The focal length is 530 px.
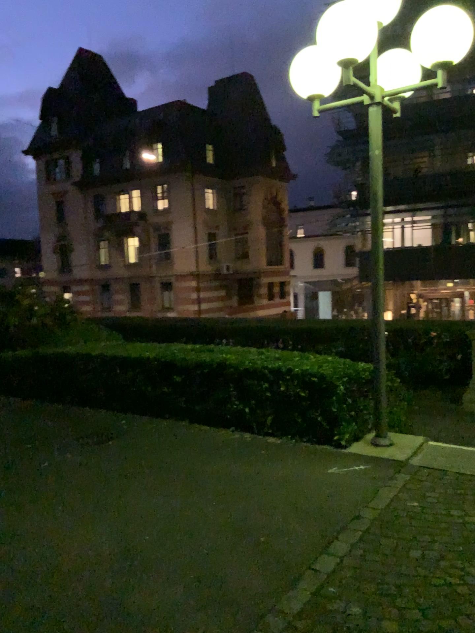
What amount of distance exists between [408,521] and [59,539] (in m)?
2.26

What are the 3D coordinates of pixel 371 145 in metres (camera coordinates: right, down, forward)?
(1.25, -1.52, 4.91)

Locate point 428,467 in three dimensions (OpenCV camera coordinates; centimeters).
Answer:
(159, 131, 439)

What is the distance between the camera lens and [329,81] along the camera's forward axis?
4.43 m

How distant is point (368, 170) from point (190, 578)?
373 centimetres

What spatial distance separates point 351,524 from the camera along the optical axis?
342 centimetres

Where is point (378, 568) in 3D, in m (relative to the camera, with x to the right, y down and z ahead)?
(0.78, 1.43, 2.90)

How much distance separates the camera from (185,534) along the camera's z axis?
3.37 m

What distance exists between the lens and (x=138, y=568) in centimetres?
297

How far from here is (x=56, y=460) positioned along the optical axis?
4.92 m

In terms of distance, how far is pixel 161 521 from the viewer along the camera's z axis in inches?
140

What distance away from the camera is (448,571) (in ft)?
9.42

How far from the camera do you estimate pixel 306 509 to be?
3.66 metres

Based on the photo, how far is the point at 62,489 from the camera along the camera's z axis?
4199 mm
